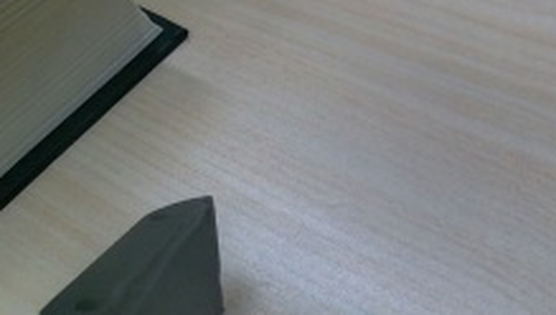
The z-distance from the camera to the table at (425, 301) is 9.8 cm.
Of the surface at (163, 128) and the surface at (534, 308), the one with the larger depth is the surface at (163, 128).
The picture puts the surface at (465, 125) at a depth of 11.8 cm.
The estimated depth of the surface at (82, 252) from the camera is 11.6 cm.
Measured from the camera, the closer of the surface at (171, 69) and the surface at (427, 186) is the surface at (427, 186).
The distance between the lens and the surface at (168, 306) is 7.2 cm.
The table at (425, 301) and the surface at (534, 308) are 2.0 cm apart.
